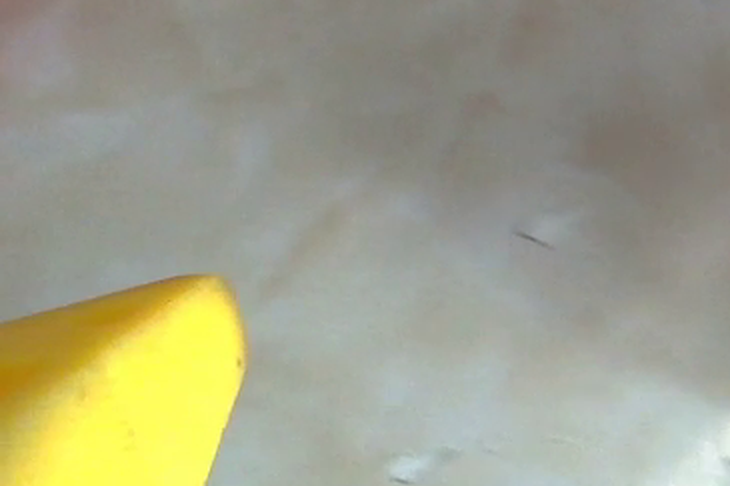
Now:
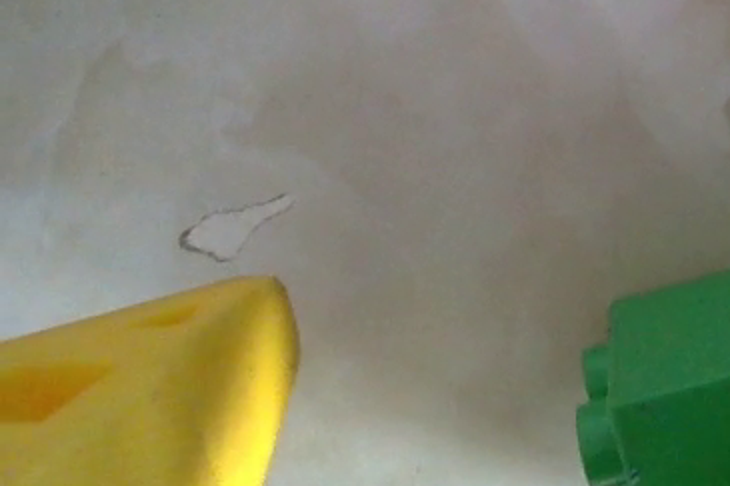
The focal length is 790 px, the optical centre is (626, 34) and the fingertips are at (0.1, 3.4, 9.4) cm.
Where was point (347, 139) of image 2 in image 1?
[639, 168]
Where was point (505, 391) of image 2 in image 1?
[726, 355]
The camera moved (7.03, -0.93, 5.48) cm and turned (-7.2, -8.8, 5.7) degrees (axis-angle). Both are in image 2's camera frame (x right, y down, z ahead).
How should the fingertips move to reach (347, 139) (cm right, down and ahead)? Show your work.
Match in image 1: (639, 168)
Lens distortion: small
Without the rotation = (639, 168) rotated by (7.2, 8.8, -5.7) degrees = (769, 61)
Disparity in x = 769 − 347 = 422 px
Pixels from centre = 769 − 626 = 143 px
Depth = (focal length × move right − pixels from centre × move ahead) ÷ disparity = (790 × 7.03 − 143 × 5.48) ÷ 422 = (5553.7 − 783.64) ÷ 422 = 4770.06 ÷ 422 = 11.3 cm
Right of the camera = (x − centre x) × depth ÷ focal length = (347 − 626) × 11.3 ÷ 790 = -4.0 cm
Down from the camera = (y − centre y) × depth ÷ focal length = (139 − 34) × 11.3 ÷ 790 = 1.5 cm
Offset = (right, down, depth) − fingertips = (-4.0, 1.5, 11.3) − (0.1, 3.4, 9.4) = (-4.1, -1.9, 1.9) cm
Would closing now pinch that exact spot? no
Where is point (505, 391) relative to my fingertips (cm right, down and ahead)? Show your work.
Match in image 1: (726, 355)
Lens distortion: small
Without the rotation = (726, 355) rotated by (7.2, 8.8, -5.7) degrees = (873, 236)
Disparity in x = 873 − 505 = 368 px
Pixels from centre = 873 − 626 = 247 px
Depth = (focal length × move right − pixels from centre × move ahead) ÷ disparity = (790 × 7.03 − 247 × 5.48) ÷ 368 = (5553.7 − 1353.56) ÷ 368 = 4200.14 ÷ 368 = 11.4 cm
Right of the camera = (x − centre x) × depth ÷ focal length = (505 − 626) × 11.4 ÷ 790 = -1.7 cm
Down from the camera = (y − centre y) × depth ÷ focal length = (391 − 34) × 11.4 ÷ 790 = 5.2 cm
Offset = (right, down, depth) − fingertips = (-1.7, 5.2, 11.4) − (0.1, 3.4, 9.4) = (-1.8, 1.8, 2.0) cm
Would closing now pinch that exact spot? no
